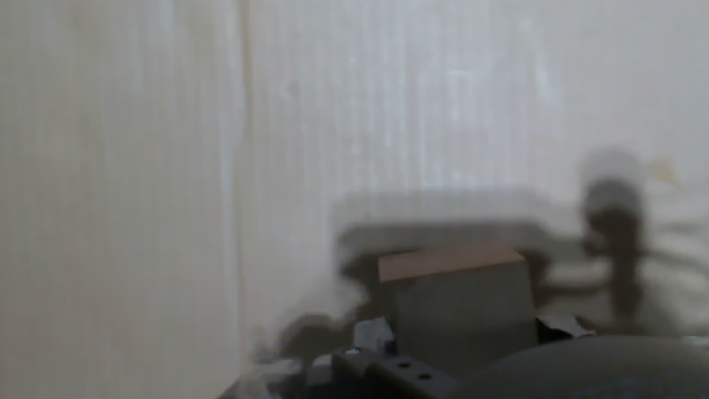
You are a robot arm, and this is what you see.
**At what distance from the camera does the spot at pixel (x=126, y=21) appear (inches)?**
11.1

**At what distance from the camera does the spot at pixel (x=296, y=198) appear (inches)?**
11.2

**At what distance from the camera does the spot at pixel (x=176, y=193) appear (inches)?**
11.3

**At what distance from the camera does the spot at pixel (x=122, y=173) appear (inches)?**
11.3

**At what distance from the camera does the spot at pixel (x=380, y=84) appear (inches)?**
11.0

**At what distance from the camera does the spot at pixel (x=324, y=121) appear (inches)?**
11.1

